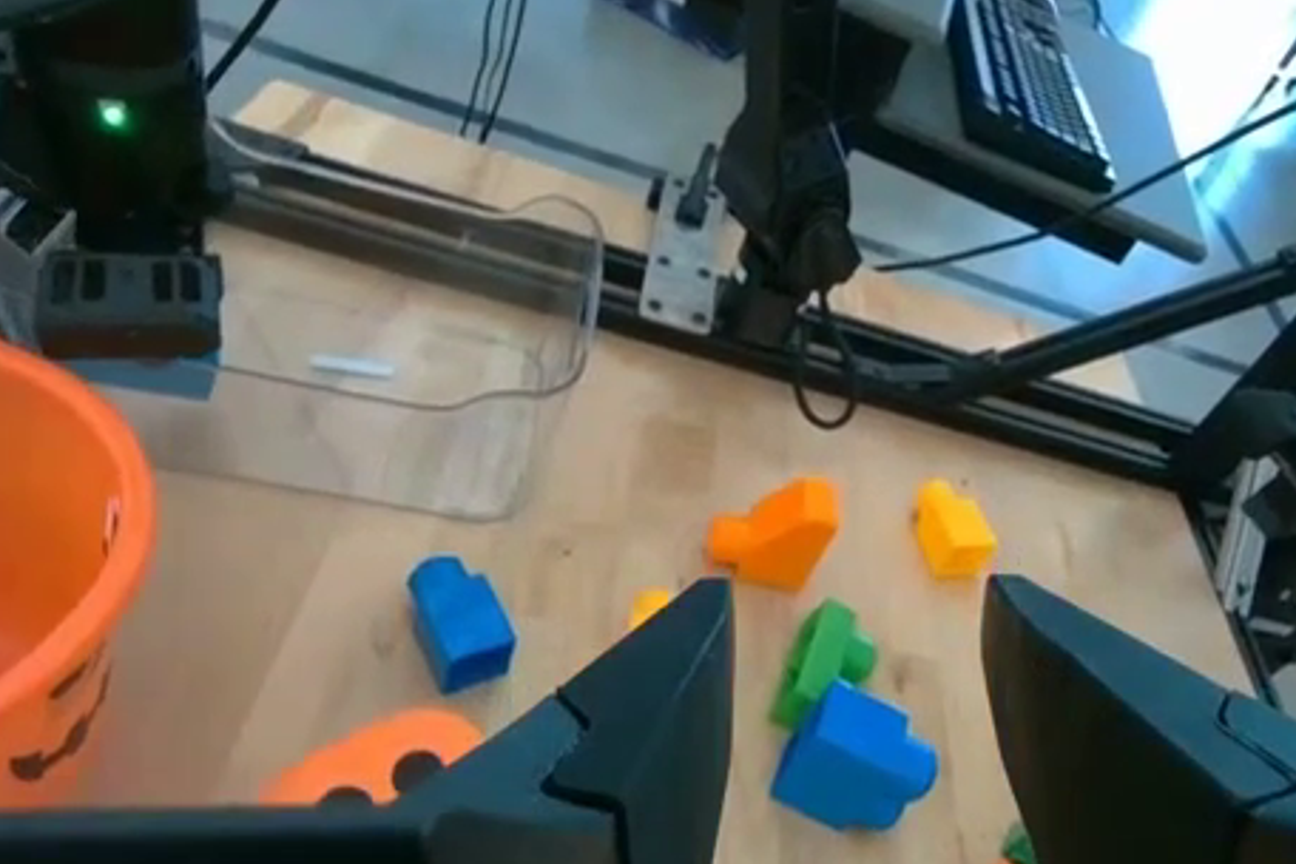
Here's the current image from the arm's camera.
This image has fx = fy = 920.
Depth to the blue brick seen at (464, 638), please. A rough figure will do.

around 399 millimeters

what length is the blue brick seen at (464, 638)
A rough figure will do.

around 61 millimeters

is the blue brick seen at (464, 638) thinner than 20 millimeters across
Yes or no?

no

